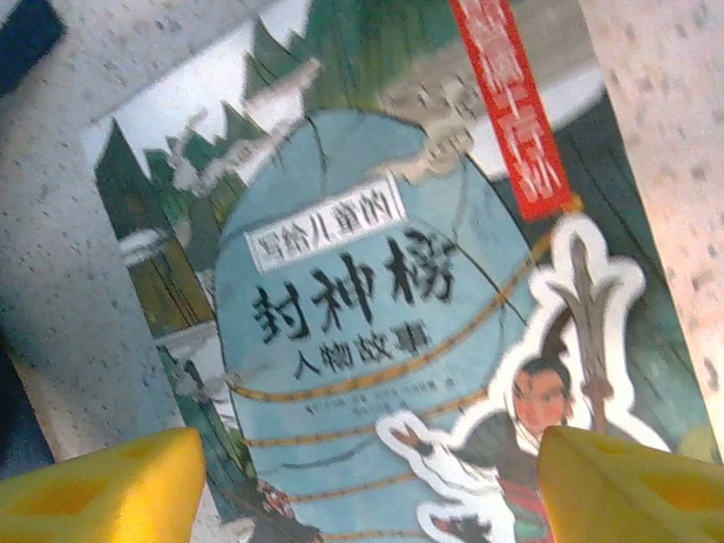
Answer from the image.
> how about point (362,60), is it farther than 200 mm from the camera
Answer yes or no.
no
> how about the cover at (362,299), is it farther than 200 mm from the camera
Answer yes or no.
no
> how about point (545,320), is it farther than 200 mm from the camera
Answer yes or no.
no
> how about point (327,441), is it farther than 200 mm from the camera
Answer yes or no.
no
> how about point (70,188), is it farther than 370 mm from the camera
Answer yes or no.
no
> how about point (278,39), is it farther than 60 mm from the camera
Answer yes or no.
yes
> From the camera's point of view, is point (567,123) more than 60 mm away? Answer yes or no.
yes
